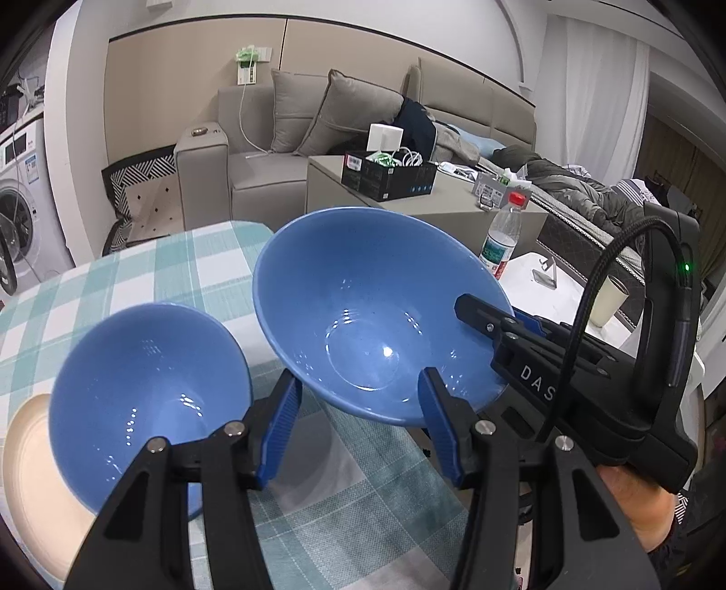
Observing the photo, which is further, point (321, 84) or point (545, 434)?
point (321, 84)

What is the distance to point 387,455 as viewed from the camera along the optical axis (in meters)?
0.220

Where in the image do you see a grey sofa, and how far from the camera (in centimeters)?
[272,159], 111.6 centimeters

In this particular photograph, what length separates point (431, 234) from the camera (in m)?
0.220

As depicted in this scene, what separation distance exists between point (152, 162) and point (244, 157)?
0.626 metres

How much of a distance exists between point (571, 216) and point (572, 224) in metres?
0.066

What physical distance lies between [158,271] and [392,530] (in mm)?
448

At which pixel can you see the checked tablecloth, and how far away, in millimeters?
(150, 263), 358 millimeters

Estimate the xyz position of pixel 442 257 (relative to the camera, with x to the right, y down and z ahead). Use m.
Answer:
(0.066, -0.036, 0.220)

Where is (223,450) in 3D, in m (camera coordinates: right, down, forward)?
(-0.039, 0.043, 0.065)

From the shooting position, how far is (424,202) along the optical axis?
1.835 feet

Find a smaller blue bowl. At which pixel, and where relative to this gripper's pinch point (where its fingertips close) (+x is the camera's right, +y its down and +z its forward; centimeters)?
(145,408), offset (-18.6, 5.8, 4.3)

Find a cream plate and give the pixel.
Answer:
(32, 472)

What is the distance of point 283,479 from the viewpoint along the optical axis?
190 millimetres

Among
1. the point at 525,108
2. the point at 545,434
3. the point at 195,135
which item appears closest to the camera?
the point at 545,434

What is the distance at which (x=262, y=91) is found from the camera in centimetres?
108.1

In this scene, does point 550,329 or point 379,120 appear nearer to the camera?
point 550,329

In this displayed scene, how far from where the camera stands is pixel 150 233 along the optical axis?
3.934ft

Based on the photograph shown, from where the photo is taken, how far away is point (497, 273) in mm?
544

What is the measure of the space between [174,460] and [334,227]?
18.7cm

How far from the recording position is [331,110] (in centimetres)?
99.6
